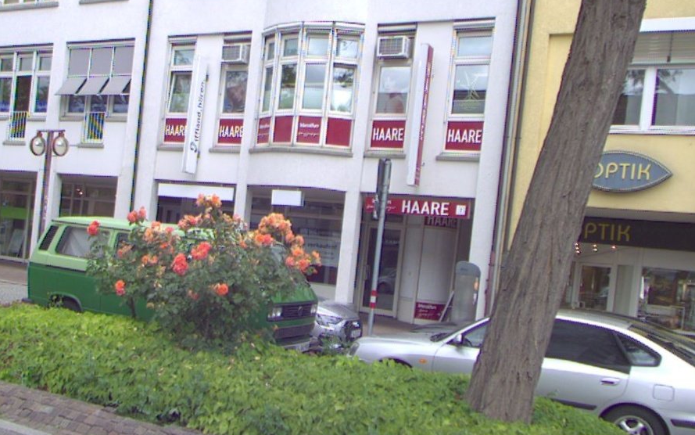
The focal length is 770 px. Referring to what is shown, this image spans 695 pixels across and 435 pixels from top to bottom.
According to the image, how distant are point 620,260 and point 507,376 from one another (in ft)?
46.0

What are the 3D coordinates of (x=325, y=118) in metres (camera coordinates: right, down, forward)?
(-0.58, -2.30, 18.98)

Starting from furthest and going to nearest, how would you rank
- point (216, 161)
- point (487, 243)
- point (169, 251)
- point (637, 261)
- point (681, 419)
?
point (216, 161) → point (637, 261) → point (487, 243) → point (681, 419) → point (169, 251)

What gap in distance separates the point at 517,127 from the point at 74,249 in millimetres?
10053

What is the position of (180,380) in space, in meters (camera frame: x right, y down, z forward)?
(-1.34, 1.26, 6.03)

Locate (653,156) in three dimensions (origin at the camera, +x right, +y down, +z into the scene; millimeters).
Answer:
(6032, -1132, 16398)

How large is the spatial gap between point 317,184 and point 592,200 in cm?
1291

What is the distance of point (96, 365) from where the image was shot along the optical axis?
19.8 ft

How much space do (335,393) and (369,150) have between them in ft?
43.8

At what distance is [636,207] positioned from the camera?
1641 centimetres

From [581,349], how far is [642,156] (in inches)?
339

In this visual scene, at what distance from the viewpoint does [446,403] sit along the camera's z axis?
6.12 meters

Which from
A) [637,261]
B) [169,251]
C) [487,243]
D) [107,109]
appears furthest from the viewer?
[107,109]

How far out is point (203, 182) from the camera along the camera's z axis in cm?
2059

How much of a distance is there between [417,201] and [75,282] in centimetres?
988

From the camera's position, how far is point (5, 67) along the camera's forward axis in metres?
25.1

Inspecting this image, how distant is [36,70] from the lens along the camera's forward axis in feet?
77.9

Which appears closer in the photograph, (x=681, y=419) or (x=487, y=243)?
(x=681, y=419)

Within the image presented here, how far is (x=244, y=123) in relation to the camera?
20.3 m

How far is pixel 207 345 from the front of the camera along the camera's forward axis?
6.68 m

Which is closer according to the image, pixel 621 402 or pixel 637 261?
pixel 621 402

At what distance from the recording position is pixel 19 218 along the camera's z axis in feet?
88.3

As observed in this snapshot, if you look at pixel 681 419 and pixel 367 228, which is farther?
pixel 367 228
